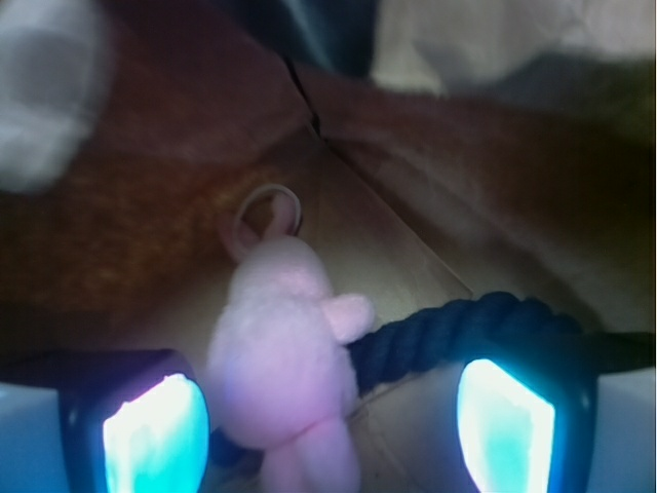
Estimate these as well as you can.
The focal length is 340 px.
camera to the spot at pixel (479, 180) distance pls
In cm, please. Roughly is fine.
~11 centimetres.
Range to the spot at pixel (116, 327) (cm)? Roughly is fine.
~14 centimetres.
Report the depth value at the spot at pixel (571, 242). In cm, please. Roughly is fine.
~10 centimetres.
I want to know how far the spot at pixel (359, 133) is from the camera. In cm, please. Roughly is fine.
~12 centimetres.
What's the distance to the spot at pixel (427, 300) from the camera position (cm)? Roughly is fine.
~12 centimetres.
Say the depth of the spot at pixel (270, 297). In cm, please. Roughly is fine.
~9 centimetres.
i need the depth for the spot at pixel (123, 223)
In cm, please. Roughly is fine.
~13 centimetres.
